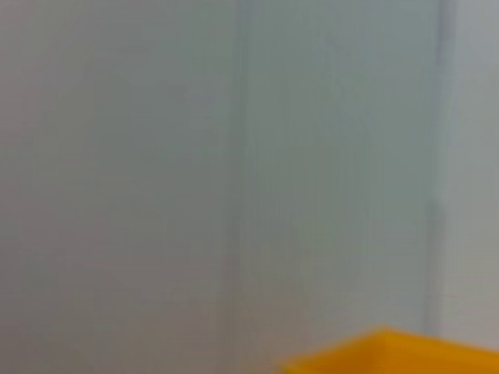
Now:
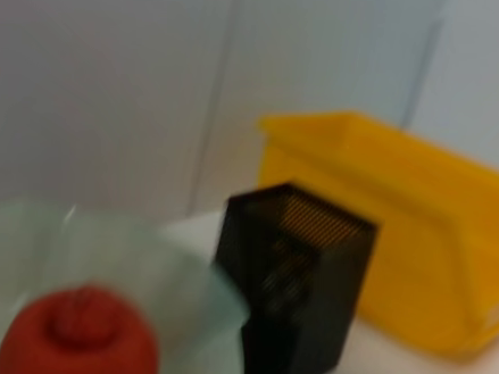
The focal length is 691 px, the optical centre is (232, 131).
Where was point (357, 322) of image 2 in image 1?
out of view
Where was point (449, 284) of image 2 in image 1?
out of view
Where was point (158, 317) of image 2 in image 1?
out of view
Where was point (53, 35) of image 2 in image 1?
[41, 334]
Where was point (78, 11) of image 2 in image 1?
[66, 298]
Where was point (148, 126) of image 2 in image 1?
out of view
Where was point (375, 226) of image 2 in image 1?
out of view
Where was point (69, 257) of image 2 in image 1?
out of view
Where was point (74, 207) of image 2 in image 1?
out of view
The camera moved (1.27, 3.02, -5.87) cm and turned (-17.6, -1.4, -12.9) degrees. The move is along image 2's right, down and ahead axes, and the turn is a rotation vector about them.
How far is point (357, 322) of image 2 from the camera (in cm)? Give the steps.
In image 1: out of view, so can't triangulate
Depth by eye ≈ 53.8 cm
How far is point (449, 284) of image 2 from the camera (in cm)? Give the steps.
In image 1: out of view, so can't triangulate
Depth by eye ≈ 47.1 cm
